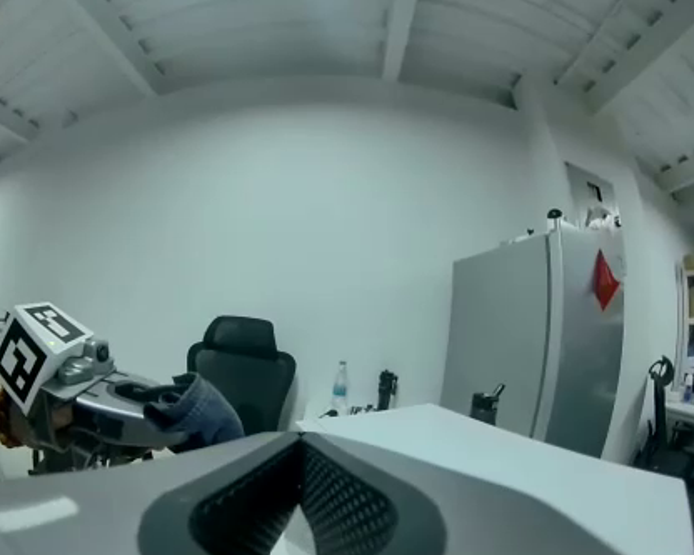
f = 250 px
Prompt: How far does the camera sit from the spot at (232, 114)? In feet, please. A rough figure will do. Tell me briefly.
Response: 5 ft, roughly.

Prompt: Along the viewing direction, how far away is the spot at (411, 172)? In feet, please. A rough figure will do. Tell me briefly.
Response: About 4 ft.

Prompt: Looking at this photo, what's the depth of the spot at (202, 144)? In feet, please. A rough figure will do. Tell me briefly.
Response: About 4 ft from the camera.

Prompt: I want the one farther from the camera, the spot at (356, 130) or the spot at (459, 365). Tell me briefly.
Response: The spot at (356, 130) is further.

